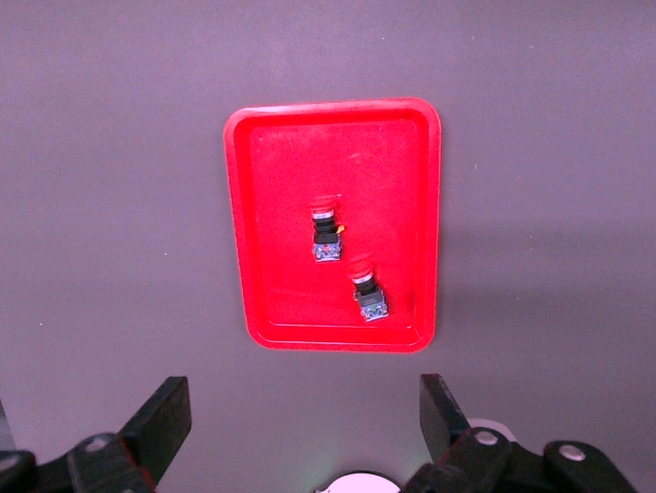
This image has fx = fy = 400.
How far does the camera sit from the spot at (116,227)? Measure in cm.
Roughly 58.7 cm.

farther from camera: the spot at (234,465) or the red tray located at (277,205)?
The spot at (234,465) is further.

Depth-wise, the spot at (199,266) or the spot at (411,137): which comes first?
Going with the spot at (411,137).

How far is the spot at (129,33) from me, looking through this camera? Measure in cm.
Around 50.1 cm.

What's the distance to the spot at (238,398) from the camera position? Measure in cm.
It's roughly 65.2 cm from the lens.

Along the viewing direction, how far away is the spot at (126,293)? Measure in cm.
Close to 62.0 cm.

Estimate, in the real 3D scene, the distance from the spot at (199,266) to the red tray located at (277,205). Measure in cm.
That's roughly 15.3 cm.

